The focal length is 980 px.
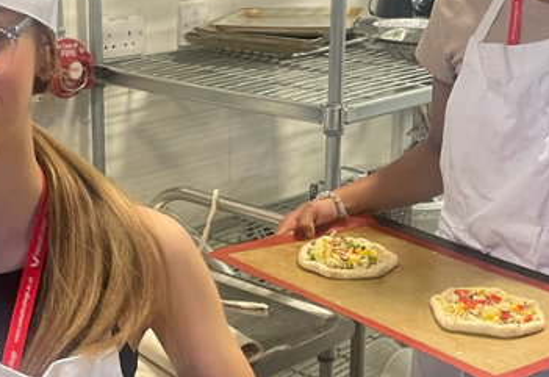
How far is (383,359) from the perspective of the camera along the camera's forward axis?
248 cm

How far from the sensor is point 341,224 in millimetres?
1571

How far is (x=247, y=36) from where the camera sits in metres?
2.22

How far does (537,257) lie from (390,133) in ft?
4.93

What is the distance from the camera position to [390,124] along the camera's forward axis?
114 inches

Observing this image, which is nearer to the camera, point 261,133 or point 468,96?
point 468,96

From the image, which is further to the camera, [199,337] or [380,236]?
[380,236]

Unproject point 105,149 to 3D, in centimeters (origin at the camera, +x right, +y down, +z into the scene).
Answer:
(-38, -9, 220)

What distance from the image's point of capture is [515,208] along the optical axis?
1425mm

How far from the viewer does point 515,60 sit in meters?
1.40

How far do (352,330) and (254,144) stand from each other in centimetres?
107

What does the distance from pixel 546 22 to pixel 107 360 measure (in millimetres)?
784

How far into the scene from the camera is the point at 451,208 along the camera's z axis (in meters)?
1.54

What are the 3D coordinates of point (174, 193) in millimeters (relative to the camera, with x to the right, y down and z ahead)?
(-184, 9, 1807)

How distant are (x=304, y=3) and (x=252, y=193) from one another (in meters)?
0.52

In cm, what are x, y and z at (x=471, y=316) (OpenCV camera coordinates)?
(25, 16, 129)

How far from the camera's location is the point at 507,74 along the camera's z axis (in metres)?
1.41

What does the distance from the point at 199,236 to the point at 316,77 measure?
46 centimetres

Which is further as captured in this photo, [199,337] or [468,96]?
[468,96]

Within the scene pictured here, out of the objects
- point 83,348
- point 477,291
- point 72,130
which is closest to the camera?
point 83,348

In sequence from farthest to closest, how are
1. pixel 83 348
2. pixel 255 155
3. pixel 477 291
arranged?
pixel 255 155, pixel 477 291, pixel 83 348

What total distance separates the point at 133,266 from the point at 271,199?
62.1 inches

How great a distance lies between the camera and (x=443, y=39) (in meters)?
1.52
